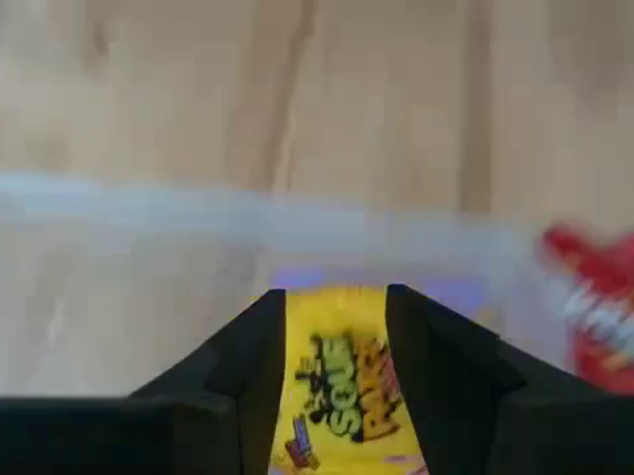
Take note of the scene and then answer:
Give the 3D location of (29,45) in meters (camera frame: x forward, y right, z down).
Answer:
(0.272, -0.189, -0.127)

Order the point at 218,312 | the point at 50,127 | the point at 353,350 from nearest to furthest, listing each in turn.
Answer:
1. the point at 353,350
2. the point at 218,312
3. the point at 50,127

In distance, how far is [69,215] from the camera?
0.230 meters

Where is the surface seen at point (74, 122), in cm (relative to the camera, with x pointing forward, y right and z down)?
(24.9, -14.5, -6.9)

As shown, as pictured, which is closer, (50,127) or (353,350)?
(353,350)

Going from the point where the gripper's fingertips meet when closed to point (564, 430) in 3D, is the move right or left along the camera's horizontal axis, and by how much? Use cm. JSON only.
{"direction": "right", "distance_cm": 2.1}

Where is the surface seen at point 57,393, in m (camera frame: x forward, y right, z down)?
(0.200, -0.125, 0.075)

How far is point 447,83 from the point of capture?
0.233 meters

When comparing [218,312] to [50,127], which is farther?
[50,127]

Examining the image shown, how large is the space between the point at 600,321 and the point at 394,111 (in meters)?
0.136

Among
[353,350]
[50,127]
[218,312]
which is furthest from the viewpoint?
[50,127]

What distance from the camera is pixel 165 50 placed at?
259mm

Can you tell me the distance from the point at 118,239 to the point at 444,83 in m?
0.193

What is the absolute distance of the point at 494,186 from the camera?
0.213 metres

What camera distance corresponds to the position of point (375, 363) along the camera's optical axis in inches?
6.22

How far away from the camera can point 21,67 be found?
26.6cm

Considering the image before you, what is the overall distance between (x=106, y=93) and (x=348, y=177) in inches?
6.21

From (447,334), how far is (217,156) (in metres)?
0.183

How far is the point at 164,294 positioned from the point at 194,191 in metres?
0.056

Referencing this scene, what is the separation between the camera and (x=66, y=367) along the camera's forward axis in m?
0.204

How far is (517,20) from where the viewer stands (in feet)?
0.794

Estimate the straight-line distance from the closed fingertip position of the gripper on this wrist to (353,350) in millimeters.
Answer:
56

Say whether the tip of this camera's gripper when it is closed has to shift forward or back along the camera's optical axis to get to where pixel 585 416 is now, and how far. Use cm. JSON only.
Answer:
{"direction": "back", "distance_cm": 6.5}

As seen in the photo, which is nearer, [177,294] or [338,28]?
[177,294]

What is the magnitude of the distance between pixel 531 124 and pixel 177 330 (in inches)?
8.05

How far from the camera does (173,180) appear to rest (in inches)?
9.07

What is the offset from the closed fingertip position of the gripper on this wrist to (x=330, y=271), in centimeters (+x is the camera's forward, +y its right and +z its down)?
(9.8, 0.1, -0.2)
